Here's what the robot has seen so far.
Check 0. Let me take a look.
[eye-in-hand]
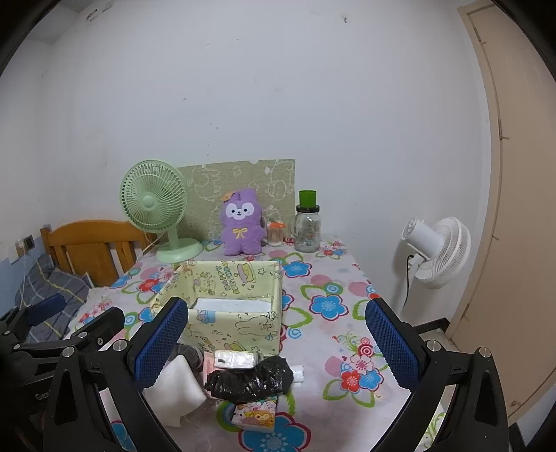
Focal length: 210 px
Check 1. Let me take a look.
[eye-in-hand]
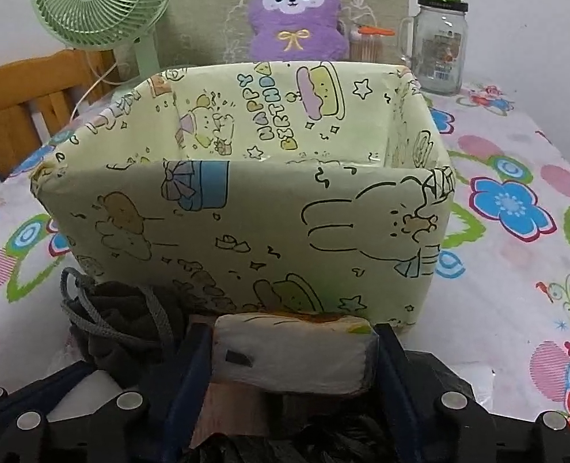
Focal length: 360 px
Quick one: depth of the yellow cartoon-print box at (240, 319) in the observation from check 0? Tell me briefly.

26.8cm from the camera.

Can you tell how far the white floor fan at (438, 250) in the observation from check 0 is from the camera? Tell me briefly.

Looks like 60.6cm.

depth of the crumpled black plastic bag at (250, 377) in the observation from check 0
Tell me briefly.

About 21.8cm.

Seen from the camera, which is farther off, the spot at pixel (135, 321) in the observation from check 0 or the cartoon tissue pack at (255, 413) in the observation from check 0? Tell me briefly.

The more distant is the spot at pixel (135, 321) in the observation from check 0.

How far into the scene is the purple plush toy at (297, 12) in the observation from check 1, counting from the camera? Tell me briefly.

It's roughly 43.1cm from the lens.

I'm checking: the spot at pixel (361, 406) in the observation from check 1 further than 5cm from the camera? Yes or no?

Yes

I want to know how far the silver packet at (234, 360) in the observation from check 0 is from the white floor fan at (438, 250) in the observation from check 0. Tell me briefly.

They're about 74.2cm apart.

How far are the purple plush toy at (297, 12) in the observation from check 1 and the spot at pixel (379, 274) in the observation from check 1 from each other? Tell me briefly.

About 43.4cm apart.

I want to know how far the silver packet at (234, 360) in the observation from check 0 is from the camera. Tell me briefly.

I'd estimate 23.1cm.

